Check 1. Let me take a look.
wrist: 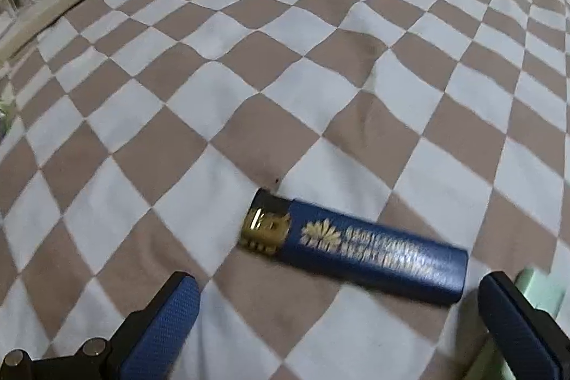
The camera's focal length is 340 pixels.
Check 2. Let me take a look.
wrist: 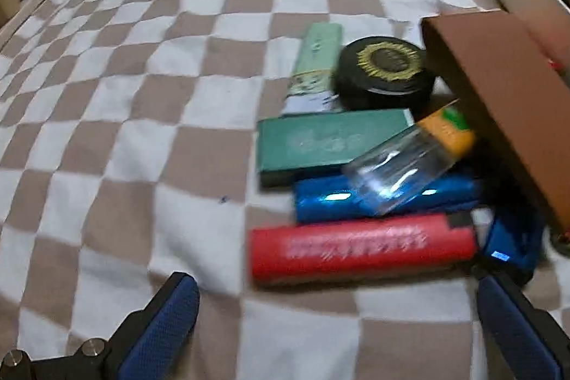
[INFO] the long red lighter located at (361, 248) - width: 1.9 cm
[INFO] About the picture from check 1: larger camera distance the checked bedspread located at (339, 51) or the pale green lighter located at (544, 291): the checked bedspread
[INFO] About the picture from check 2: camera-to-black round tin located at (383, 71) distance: 14.7 cm
